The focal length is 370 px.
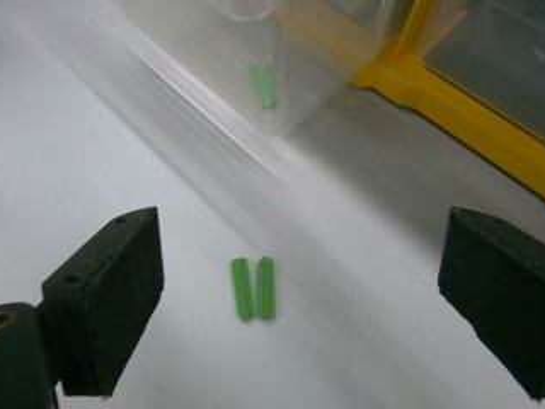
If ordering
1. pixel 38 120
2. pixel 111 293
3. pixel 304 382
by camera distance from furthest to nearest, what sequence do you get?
pixel 38 120 > pixel 304 382 > pixel 111 293

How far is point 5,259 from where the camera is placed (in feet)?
0.52

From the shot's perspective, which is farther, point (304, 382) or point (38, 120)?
point (38, 120)

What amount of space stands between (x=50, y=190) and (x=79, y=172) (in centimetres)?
1.5

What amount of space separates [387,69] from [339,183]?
60mm

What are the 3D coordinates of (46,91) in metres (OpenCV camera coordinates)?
(-0.124, -0.062, 0.200)

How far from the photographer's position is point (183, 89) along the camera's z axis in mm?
202

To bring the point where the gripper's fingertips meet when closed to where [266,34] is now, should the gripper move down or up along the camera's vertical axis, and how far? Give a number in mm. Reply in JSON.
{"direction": "up", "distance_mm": 58}

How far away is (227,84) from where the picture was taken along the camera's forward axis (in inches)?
6.07

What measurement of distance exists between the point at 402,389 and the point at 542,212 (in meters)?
0.11

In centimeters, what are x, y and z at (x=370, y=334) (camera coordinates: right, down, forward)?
(3.9, 5.2, 14.9)

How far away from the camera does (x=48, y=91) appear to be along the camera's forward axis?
20.0cm

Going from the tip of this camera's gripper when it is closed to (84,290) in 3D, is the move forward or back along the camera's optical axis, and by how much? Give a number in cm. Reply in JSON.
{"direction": "back", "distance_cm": 5.0}

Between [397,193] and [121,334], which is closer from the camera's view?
[121,334]

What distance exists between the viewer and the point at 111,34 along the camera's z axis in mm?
219

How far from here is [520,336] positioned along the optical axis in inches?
2.88

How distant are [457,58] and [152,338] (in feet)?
0.58

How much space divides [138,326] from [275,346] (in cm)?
7.7

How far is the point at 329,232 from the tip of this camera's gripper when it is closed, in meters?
0.06

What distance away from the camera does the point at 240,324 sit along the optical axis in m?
0.15

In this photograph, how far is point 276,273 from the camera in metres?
0.16

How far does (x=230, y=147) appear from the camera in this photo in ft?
0.61

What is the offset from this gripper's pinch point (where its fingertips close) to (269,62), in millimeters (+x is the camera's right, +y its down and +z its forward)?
(-8, -54, 5)

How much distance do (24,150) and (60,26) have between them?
0.294 ft

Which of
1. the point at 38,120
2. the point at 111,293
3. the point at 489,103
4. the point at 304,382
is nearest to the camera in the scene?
the point at 111,293

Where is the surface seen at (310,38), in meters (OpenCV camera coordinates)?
(0.012, -0.053, 0.119)

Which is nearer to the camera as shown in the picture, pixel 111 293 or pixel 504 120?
pixel 111 293
